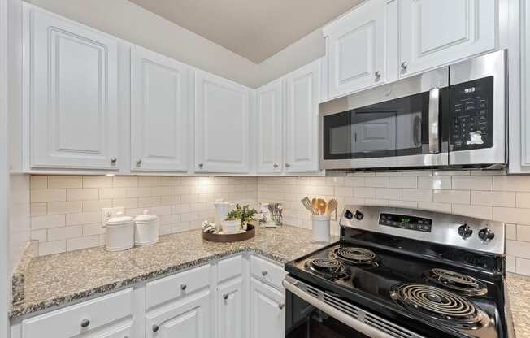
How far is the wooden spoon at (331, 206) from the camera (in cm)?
173.0
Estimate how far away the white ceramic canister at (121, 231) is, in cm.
147.1
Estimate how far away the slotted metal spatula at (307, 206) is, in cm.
186.5
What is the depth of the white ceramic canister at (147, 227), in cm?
158.5
